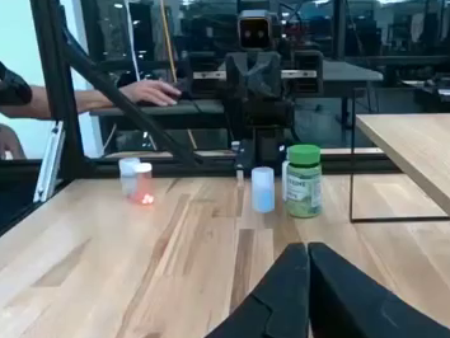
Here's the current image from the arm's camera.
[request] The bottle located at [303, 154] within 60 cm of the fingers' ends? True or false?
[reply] true
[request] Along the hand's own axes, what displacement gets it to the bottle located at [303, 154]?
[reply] right 3.0 cm, down 9.4 cm and forward 43.5 cm
